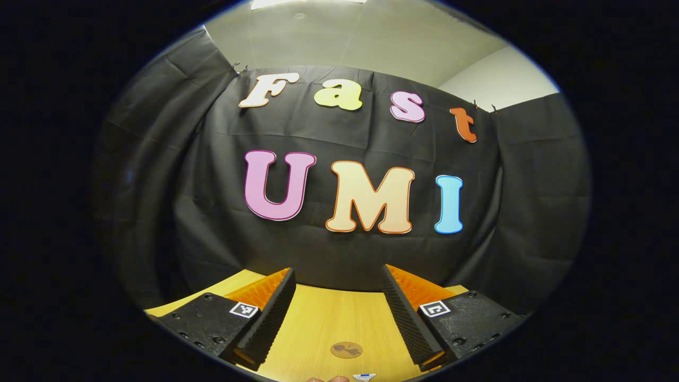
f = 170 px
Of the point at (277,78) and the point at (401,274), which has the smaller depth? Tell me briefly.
The point at (401,274), it seems.
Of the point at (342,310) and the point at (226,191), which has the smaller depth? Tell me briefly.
The point at (342,310), it seems.
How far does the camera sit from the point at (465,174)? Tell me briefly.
Around 24.9 inches.
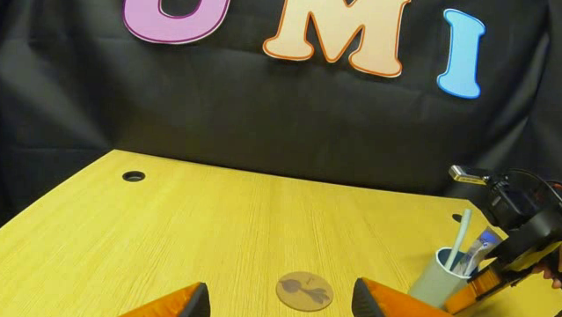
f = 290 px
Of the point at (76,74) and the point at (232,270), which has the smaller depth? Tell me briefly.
The point at (232,270), it seems.
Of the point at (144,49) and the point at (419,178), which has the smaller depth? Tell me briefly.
The point at (144,49), it seems.
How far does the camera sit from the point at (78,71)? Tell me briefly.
Around 21.1 inches.
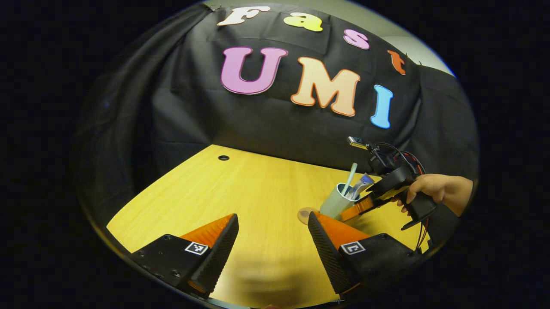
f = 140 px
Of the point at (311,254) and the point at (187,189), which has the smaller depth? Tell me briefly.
The point at (311,254), it seems.
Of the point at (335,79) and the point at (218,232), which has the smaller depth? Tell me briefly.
The point at (218,232), it seems.
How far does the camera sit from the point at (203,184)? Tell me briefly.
Around 15.3 inches.
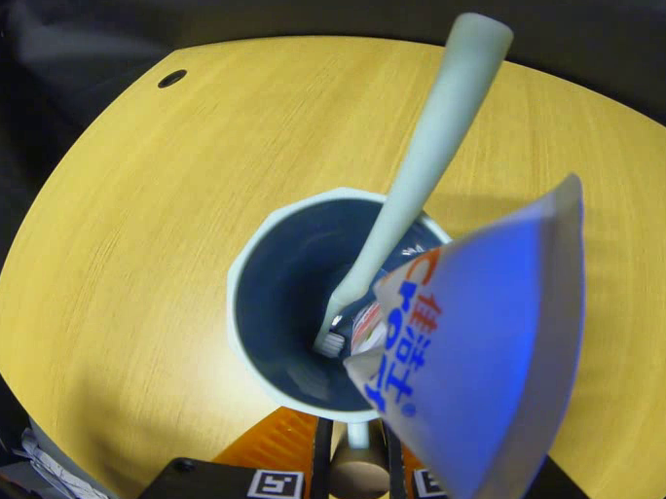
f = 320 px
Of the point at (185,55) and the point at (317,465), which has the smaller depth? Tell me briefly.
The point at (317,465), it seems.
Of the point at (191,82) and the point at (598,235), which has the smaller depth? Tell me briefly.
The point at (598,235), it seems.
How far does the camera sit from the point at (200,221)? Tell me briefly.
Around 9.3 inches.
